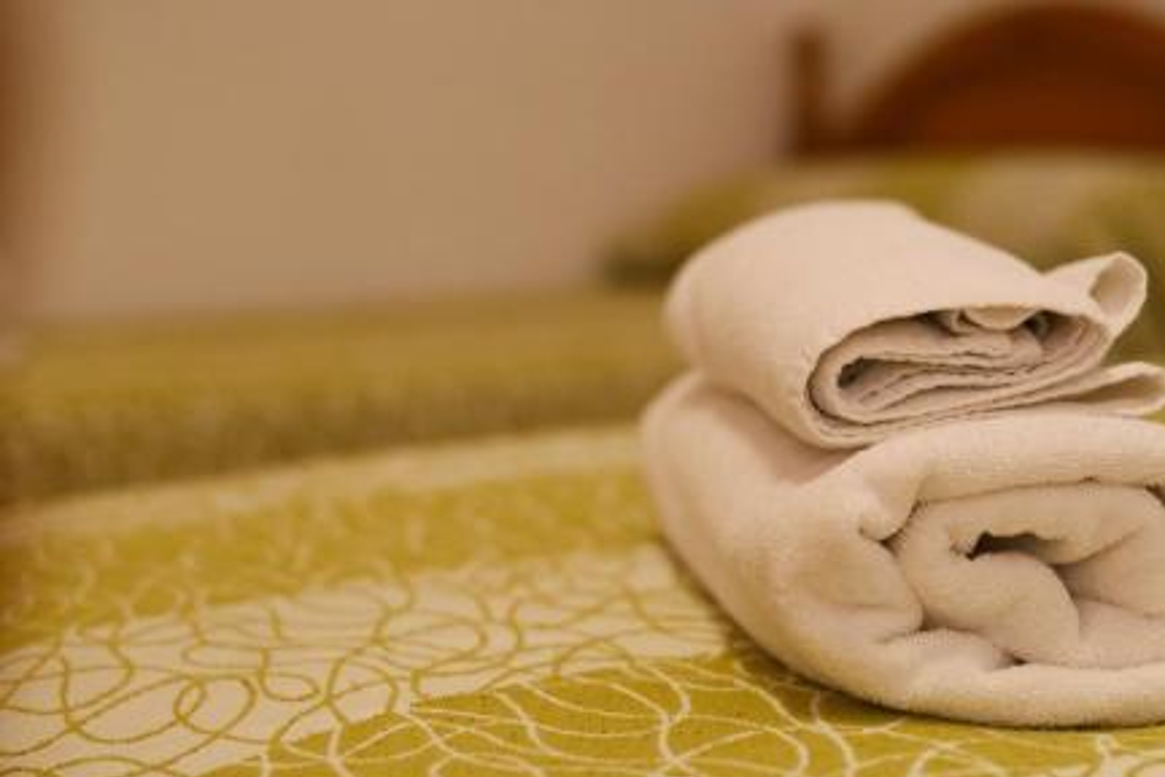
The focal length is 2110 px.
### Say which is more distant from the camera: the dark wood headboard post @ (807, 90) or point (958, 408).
dark wood headboard post @ (807, 90)

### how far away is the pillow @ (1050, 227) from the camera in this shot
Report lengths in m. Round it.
2.1

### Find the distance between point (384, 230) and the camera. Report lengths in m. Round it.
2.8

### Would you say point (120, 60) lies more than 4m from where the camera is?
no

